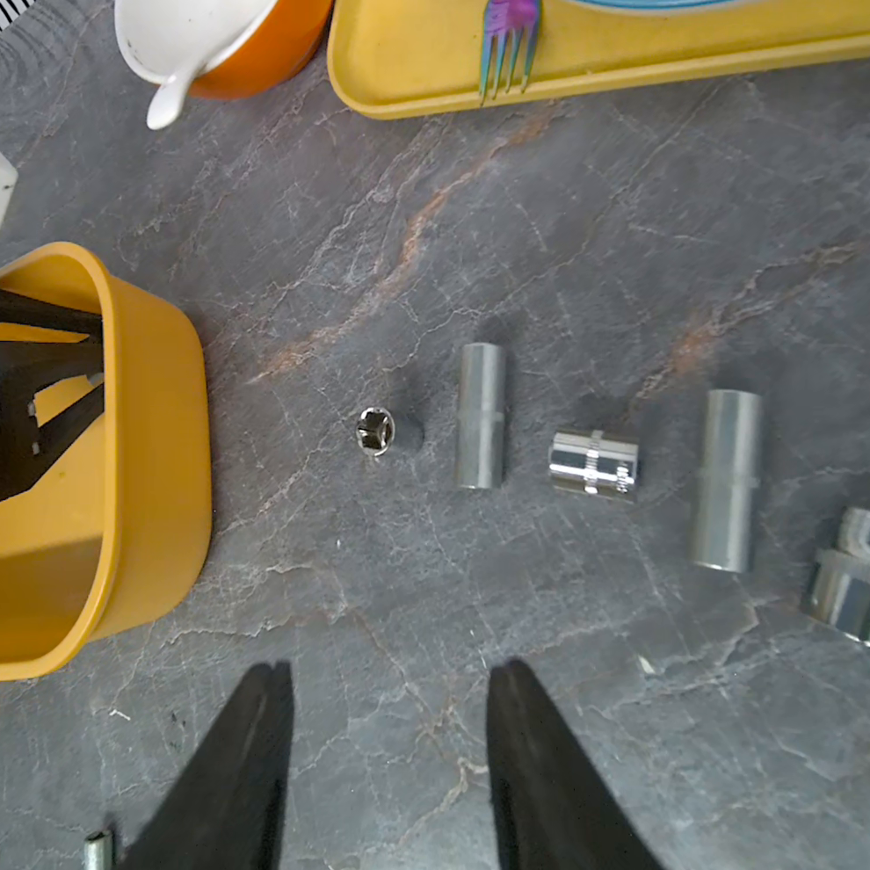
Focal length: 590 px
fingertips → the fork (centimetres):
23.7
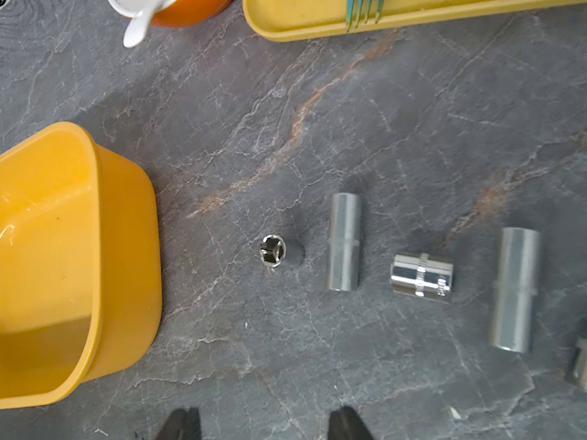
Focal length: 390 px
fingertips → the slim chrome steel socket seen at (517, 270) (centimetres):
12.7
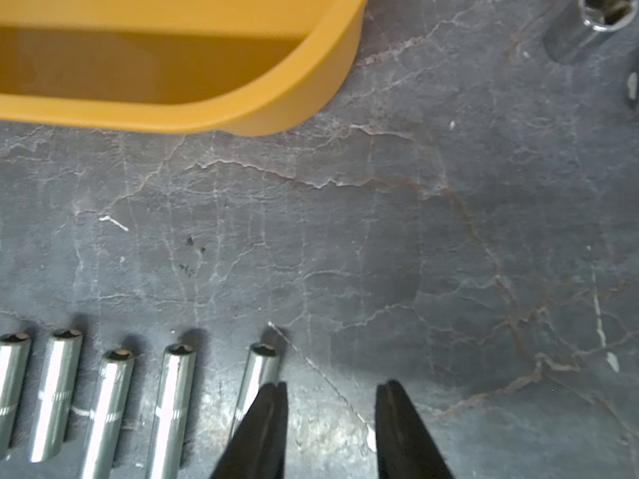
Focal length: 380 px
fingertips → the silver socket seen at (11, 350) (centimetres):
14.4
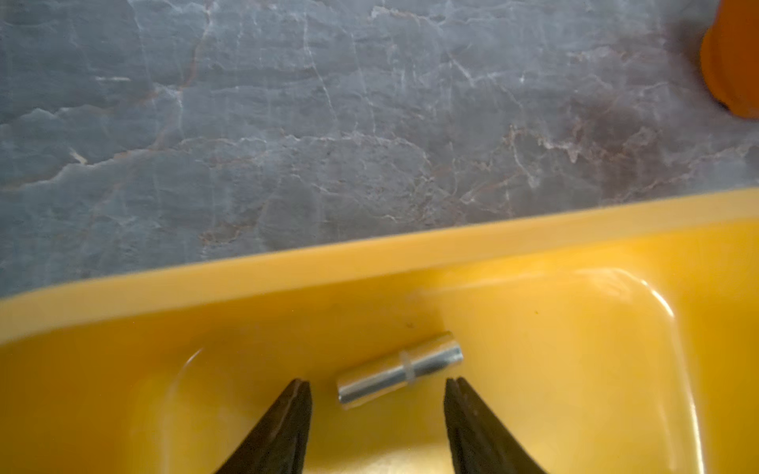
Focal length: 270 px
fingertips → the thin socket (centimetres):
0.6
